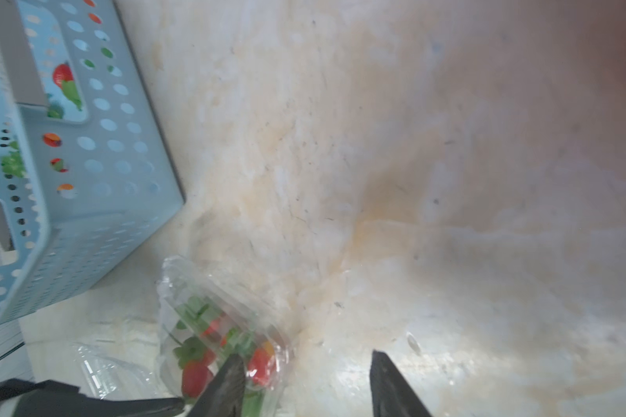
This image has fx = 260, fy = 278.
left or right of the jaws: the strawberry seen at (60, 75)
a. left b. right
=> a
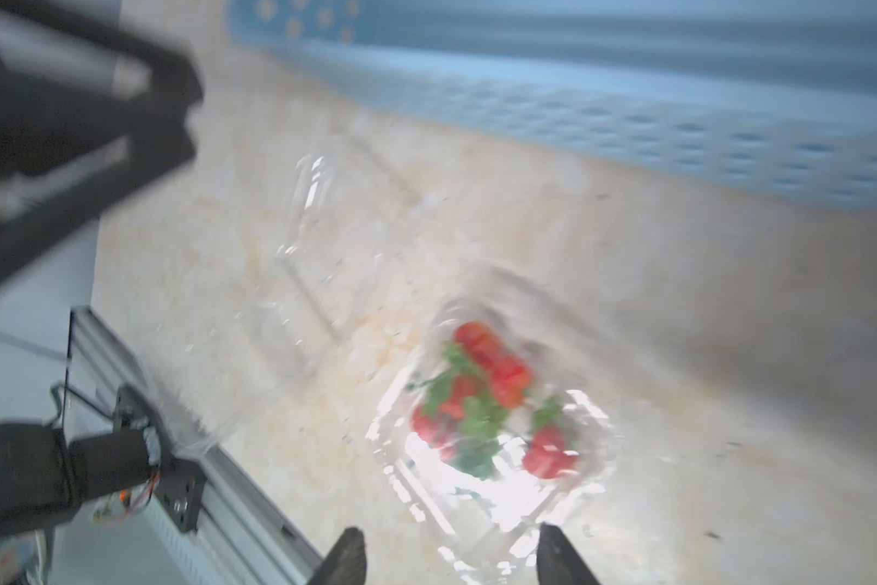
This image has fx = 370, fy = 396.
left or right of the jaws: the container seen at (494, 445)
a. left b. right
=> b
